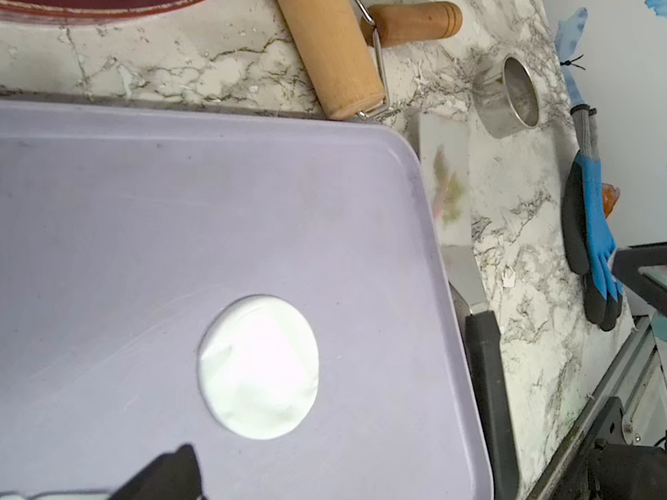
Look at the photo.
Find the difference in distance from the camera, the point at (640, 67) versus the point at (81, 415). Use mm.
around 382 millimeters

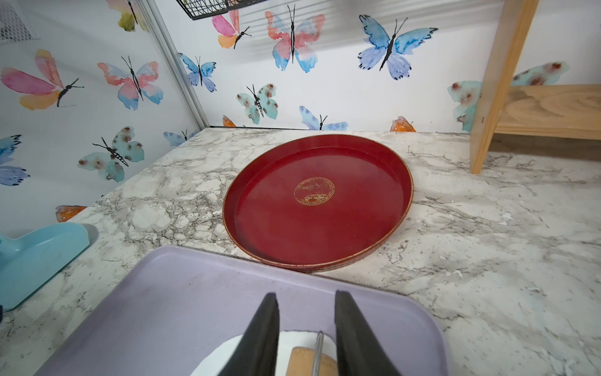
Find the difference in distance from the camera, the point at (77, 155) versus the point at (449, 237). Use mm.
around 246 millimeters

